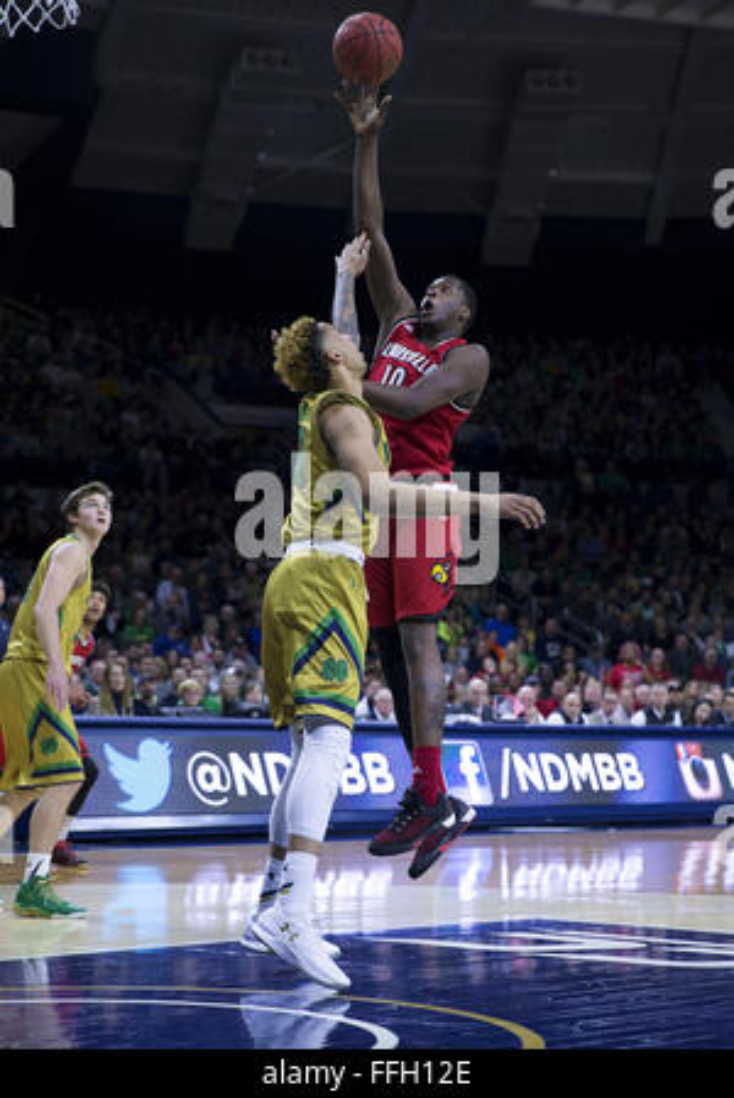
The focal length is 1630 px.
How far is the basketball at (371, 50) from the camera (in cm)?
635.5
